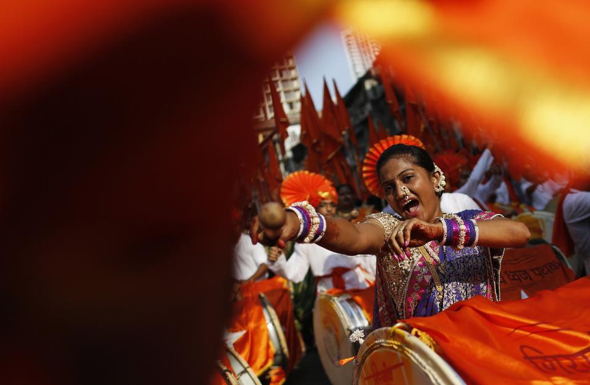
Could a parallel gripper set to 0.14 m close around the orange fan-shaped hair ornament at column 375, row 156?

no

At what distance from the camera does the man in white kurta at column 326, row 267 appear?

around 3.69 m

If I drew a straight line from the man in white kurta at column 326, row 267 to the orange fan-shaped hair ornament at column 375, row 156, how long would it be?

around 1.26 m

